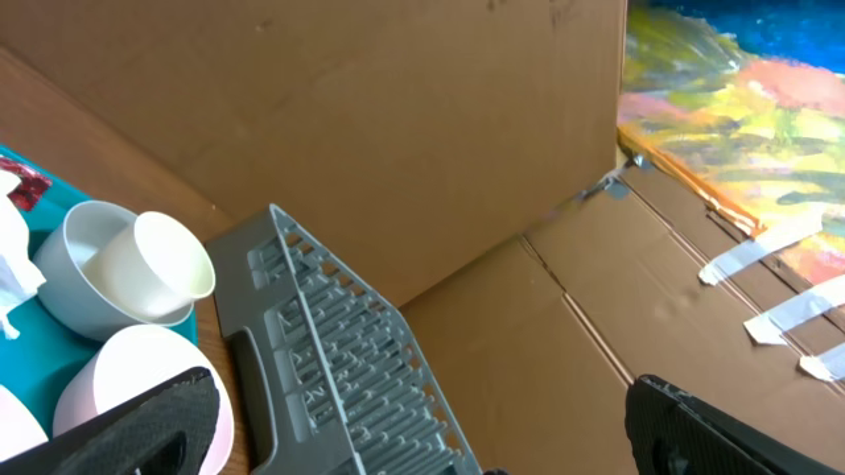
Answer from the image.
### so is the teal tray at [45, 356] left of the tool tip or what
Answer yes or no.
Yes.

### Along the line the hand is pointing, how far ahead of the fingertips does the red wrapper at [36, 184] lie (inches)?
Along the tool axis, the red wrapper at [36, 184] sits beyond the tool tip by 9.3 in.

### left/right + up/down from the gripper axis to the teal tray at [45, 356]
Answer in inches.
Aligning the claw with the teal tray at [45, 356] in the tool frame takes 9.9 in left and 4.9 in down.

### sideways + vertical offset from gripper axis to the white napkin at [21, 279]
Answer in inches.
The alignment correction needed for the white napkin at [21, 279] in the tool frame is 9.8 in left and 2.6 in down.

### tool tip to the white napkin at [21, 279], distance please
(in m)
Straight-line range from the fingertips to the white napkin at [21, 279]: 0.301 m.

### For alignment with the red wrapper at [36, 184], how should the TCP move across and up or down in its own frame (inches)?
The in-plane displacement from the gripper axis to the red wrapper at [36, 184] amounts to 11.6 in left and 1.3 in down.

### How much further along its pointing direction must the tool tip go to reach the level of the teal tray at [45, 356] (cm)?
Counting only the direction the gripper points, the teal tray at [45, 356] is ahead of the jaw tips by 14.9 cm.

